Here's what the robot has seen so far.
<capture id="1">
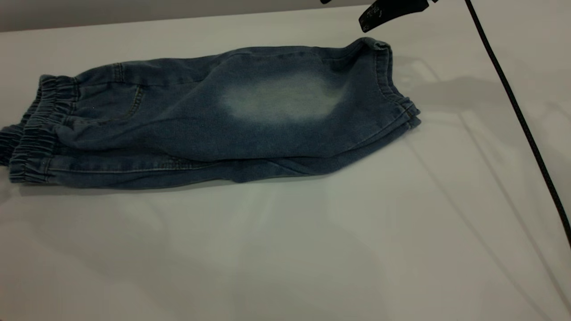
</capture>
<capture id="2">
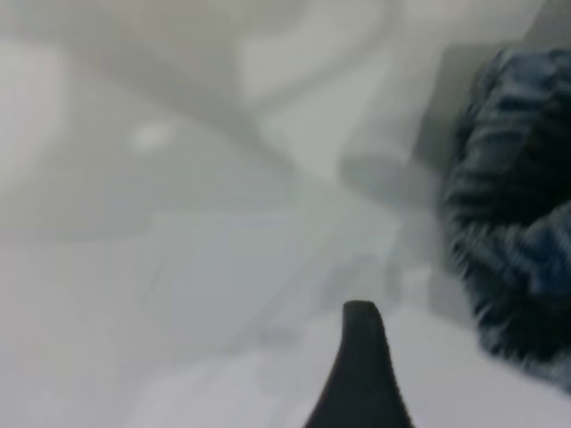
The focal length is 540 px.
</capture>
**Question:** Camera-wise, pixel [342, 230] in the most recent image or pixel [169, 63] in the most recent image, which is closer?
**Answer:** pixel [169, 63] in the most recent image

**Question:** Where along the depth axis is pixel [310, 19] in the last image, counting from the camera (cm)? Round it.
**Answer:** 19

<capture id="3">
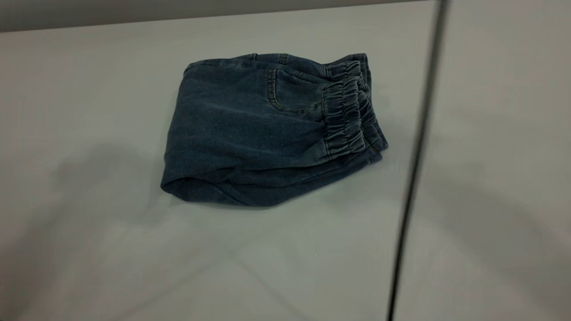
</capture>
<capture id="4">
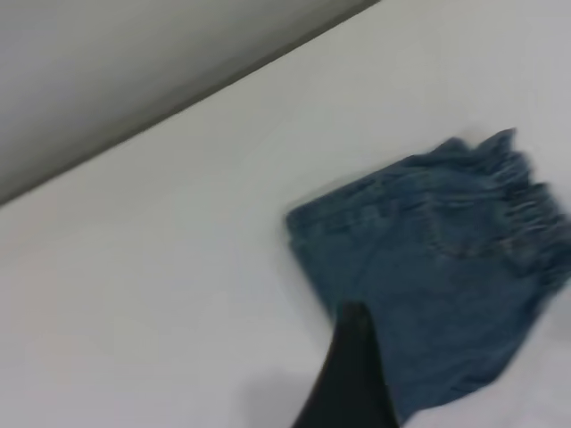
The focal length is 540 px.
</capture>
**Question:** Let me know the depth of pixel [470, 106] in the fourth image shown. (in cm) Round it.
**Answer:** 66

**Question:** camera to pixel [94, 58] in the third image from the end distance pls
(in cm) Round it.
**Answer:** 17

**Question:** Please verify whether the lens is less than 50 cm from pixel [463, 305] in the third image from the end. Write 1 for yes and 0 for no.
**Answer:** 1

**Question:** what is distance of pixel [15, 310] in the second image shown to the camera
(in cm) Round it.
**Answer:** 18

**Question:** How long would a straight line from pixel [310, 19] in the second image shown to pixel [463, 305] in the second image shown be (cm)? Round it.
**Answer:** 14

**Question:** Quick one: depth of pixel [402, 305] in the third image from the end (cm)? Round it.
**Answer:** 23

